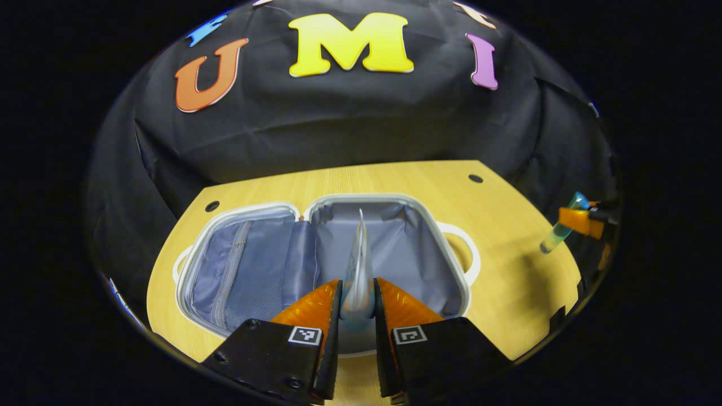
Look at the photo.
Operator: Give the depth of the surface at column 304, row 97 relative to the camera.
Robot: approximately 371 mm
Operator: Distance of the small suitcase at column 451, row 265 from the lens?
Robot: approximately 204 mm
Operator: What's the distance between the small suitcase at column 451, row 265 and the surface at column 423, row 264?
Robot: approximately 56 mm
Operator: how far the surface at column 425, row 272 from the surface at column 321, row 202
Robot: approximately 218 mm
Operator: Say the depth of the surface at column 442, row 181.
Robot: approximately 490 mm
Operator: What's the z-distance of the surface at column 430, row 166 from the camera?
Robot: approximately 553 mm
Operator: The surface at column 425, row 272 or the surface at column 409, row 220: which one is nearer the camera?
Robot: the surface at column 425, row 272
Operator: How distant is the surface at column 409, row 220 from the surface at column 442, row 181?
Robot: approximately 252 mm
